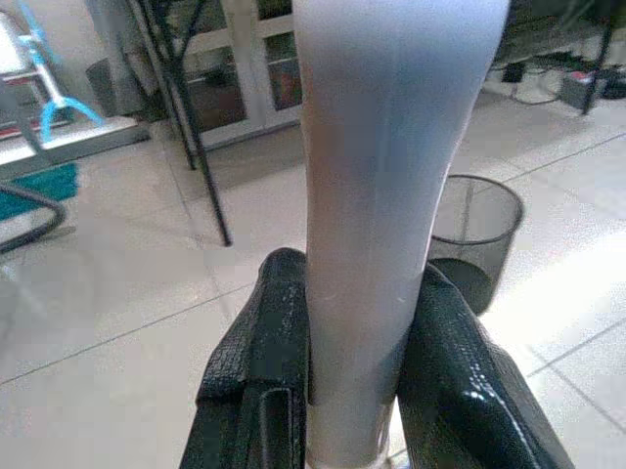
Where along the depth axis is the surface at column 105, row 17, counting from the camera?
1.367 metres
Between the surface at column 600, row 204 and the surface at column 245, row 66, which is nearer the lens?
the surface at column 600, row 204
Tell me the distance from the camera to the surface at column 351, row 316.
0.063 metres
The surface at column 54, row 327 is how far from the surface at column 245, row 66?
0.988 metres
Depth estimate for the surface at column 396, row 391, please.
0.084 metres
